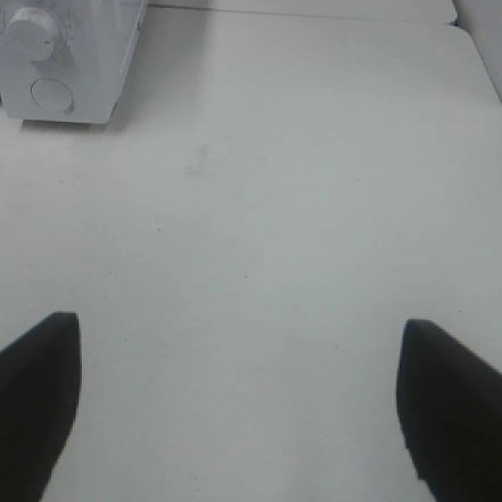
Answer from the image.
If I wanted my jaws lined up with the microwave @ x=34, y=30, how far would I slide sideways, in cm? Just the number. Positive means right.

-15.4

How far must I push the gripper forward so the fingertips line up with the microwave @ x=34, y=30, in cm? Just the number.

36.0

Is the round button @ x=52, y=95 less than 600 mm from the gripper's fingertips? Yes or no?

Yes

